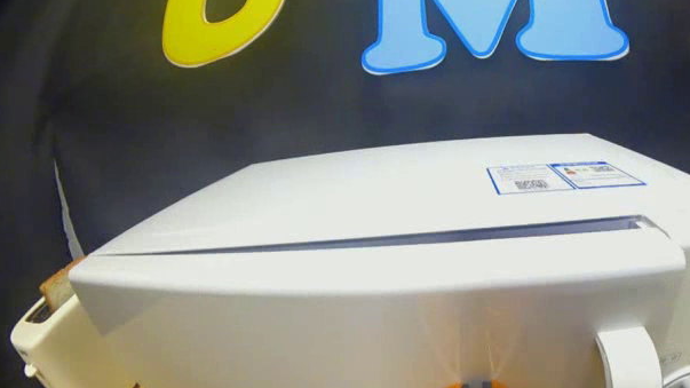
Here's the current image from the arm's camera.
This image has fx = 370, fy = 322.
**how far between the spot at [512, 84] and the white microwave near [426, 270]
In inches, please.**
About 15.8 in apart.

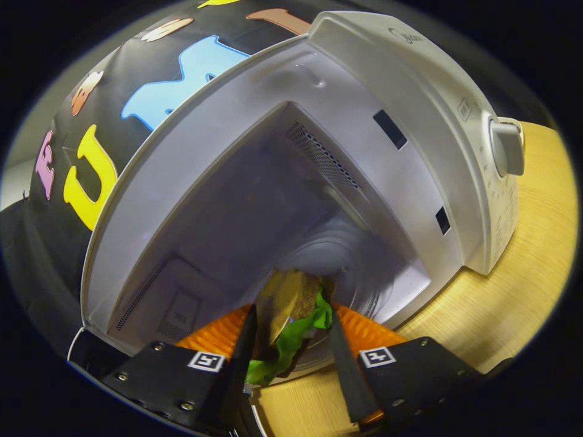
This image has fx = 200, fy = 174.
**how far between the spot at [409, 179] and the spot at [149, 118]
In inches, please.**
About 20.8 in apart.

